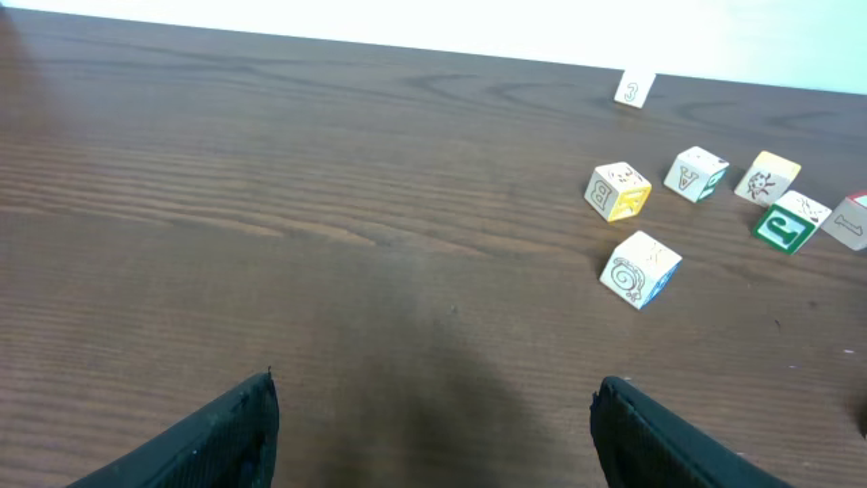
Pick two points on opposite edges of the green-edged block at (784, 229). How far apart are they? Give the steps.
Actual size ≈ 2.7 cm
Edges: (773, 247), (794, 214)
Size in pixels = √((794 - 773)² + (247 - 214)²) = 39 px
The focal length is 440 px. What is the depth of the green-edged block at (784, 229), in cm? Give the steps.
Depth = focal length · actual size / size in pixels = 440 · 2.7 / 39 = 30.5 cm
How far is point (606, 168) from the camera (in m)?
0.324
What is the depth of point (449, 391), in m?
0.220
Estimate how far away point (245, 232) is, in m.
0.287
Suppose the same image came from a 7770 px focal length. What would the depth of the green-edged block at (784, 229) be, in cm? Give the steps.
Depth = focal length · actual size / size in pixels = 7770 · 2.7 / 39 = 537.9 cm
